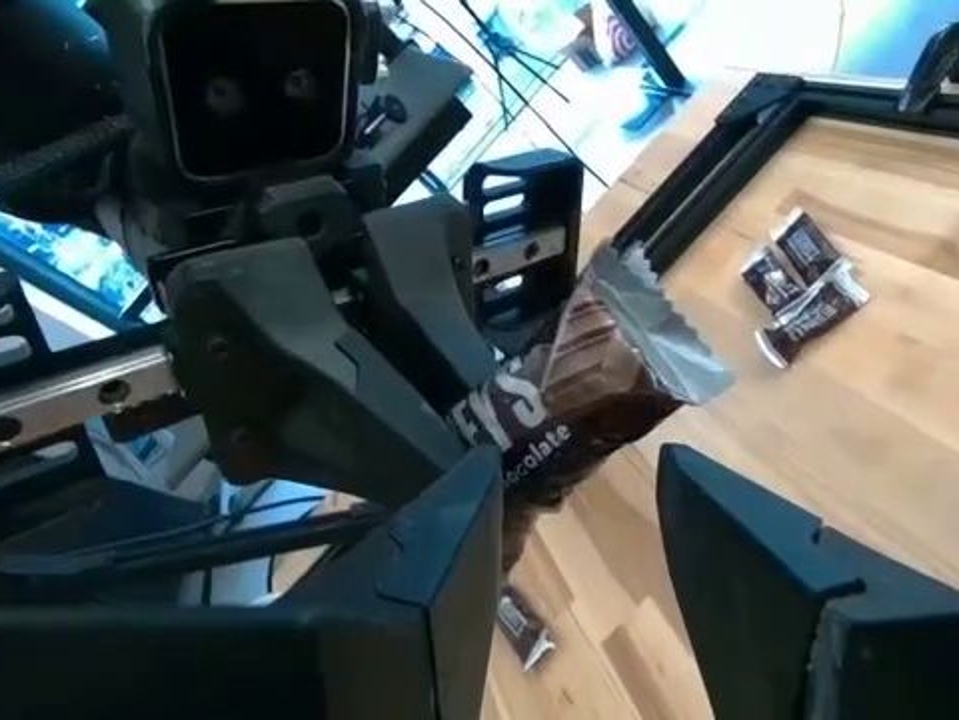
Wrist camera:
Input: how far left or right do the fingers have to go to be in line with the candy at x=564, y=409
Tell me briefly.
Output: Roughly 5 mm to the left for the candy at x=564, y=409.
